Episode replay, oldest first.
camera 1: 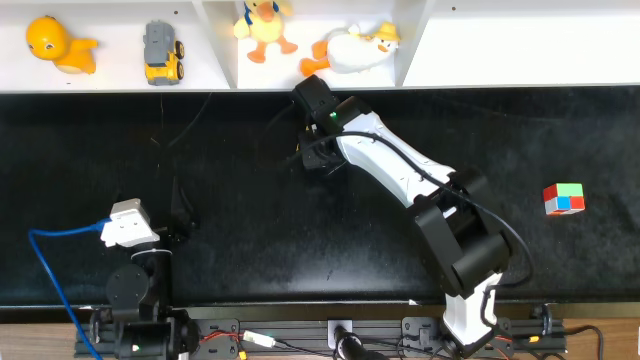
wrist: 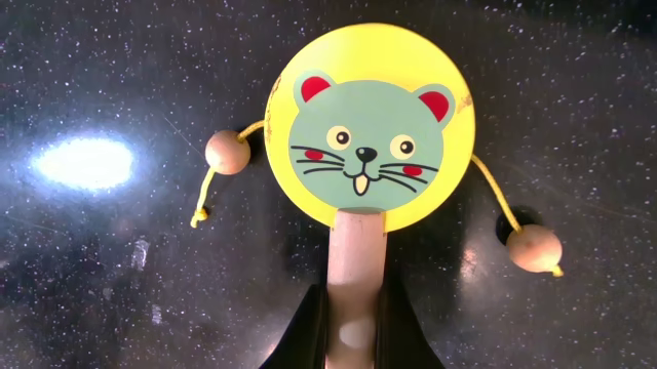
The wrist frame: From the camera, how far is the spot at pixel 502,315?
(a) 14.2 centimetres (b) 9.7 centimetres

(b)

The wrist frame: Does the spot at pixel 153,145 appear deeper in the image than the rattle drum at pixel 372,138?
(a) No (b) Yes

(b)

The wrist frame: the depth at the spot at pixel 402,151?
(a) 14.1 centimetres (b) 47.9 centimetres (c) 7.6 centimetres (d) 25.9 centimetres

(c)

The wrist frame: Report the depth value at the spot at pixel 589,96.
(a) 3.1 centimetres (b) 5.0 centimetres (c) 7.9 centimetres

(c)

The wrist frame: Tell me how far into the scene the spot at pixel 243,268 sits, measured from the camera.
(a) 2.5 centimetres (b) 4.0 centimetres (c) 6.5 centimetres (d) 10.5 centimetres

(d)

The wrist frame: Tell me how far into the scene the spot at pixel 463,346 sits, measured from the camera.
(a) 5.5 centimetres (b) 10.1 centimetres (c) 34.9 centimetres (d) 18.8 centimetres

(b)

